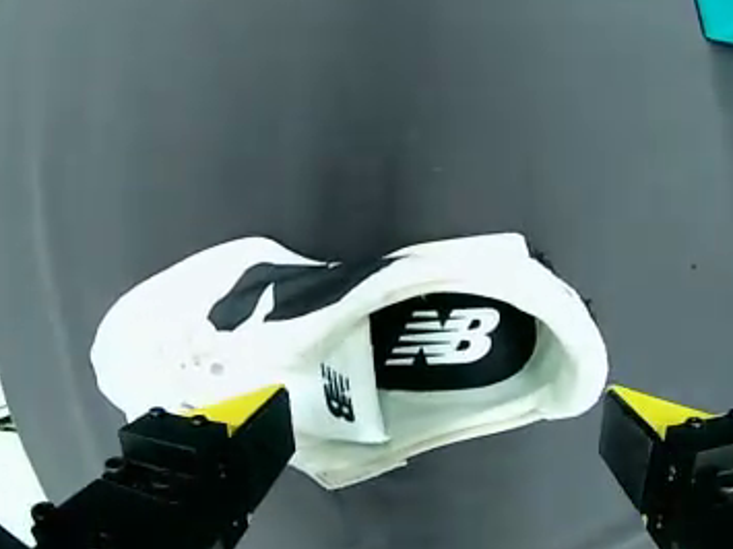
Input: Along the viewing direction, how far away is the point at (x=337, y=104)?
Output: 24.4 centimeters.
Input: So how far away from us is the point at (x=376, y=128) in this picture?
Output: 24.5 centimeters.
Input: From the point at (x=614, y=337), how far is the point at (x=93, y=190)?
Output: 37.8 centimeters.
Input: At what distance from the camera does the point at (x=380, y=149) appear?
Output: 24.6 centimeters.
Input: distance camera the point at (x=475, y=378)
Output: 21.6 centimeters.
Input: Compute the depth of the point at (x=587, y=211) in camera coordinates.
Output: 24.0 centimeters.
